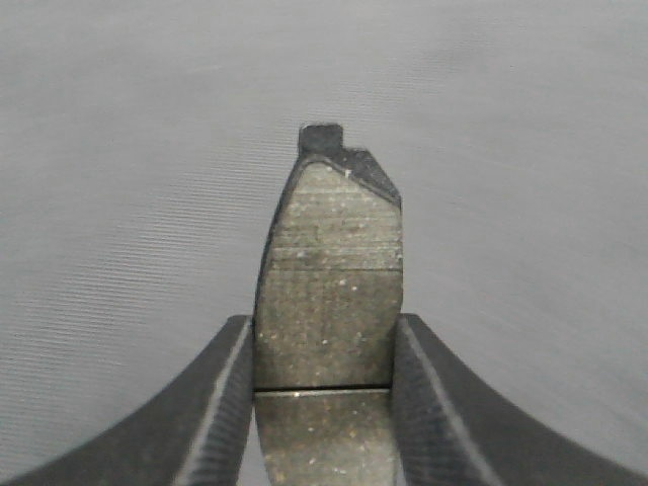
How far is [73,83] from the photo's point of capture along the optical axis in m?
0.401

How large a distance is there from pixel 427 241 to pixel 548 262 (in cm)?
7.1

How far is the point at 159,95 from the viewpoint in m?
0.390

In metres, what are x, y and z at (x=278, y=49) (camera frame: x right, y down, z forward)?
(-0.037, -0.149, 0.419)

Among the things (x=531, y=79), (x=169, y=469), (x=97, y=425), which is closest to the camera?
(x=169, y=469)

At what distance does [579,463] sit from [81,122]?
1.280 feet

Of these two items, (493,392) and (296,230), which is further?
(296,230)

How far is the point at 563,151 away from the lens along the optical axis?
0.353 metres

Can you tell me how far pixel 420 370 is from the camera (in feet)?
0.309

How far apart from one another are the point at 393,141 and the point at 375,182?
0.244 meters

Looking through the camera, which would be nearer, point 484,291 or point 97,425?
point 97,425

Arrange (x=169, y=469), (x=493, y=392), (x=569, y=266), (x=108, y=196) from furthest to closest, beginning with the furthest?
(x=108, y=196), (x=569, y=266), (x=493, y=392), (x=169, y=469)

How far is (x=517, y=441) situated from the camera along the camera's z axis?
0.227 ft

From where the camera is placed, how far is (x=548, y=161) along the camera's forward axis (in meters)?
0.347

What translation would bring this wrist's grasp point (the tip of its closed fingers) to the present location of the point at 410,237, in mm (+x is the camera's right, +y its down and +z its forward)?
(54, -24, 187)

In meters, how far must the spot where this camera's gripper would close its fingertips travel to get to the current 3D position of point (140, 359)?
0.181

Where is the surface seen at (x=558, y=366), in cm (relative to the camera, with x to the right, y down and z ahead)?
(12.3, 7.3, 26.4)

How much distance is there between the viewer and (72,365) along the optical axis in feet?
0.875

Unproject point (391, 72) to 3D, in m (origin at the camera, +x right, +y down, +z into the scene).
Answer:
(0.055, -0.125, 0.402)

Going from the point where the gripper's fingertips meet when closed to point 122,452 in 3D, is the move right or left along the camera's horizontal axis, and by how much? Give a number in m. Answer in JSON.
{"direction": "left", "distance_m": 0.027}

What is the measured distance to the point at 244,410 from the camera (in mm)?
101

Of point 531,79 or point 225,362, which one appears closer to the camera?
point 225,362

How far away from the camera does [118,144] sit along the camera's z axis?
0.360 meters

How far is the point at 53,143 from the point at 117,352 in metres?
0.176

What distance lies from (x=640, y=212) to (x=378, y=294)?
28.1 centimetres

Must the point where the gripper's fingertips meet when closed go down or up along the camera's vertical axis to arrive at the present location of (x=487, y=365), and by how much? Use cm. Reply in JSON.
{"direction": "down", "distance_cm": 4.2}

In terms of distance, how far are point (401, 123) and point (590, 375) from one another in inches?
8.05
